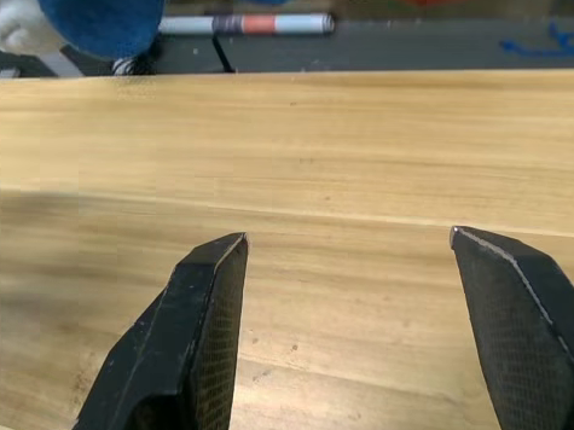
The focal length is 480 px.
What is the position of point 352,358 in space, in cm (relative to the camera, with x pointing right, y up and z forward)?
(2.9, -6.1, 20.7)

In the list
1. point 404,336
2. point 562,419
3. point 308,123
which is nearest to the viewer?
point 562,419

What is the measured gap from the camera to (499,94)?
9.31 inches

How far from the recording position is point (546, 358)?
0.208 feet

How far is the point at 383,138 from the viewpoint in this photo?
0.818ft

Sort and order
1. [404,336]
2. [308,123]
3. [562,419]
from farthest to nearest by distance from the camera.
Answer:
1. [308,123]
2. [404,336]
3. [562,419]

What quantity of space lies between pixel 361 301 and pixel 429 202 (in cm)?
5.8

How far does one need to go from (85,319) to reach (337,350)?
14.1 cm

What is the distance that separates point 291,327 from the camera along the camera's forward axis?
8.74 inches

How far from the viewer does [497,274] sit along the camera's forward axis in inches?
3.12

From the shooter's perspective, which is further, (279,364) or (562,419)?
(279,364)

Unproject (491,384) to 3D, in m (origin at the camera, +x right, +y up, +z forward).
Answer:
(0.036, -0.030, 0.083)

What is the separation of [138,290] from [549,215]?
207 mm

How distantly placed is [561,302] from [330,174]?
0.19 m

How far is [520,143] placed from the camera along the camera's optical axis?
0.733 feet

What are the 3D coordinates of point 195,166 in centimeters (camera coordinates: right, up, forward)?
(-5.4, 2.9, 28.3)

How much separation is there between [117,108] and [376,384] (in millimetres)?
246

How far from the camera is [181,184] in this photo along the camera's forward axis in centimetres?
28.1

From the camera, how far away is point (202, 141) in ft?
0.95

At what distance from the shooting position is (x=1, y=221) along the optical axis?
0.32m

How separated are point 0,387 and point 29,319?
3.6 cm

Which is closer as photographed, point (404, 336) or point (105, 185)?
point (404, 336)

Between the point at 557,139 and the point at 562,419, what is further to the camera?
the point at 557,139
